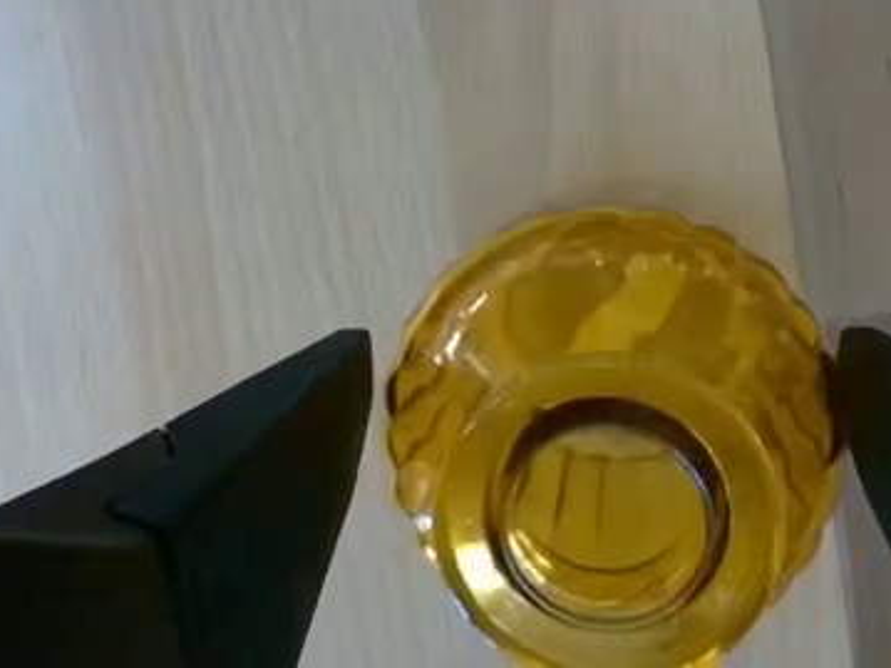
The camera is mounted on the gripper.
vertical gripper-frame offset to the amber vase at (614, 445), in mm? A rough figure will do. -> down by 3 mm
The gripper needs to line up with the amber vase at (614, 445); what side-to-side move does that take, in mm? A rough figure will do. -> left by 1 mm
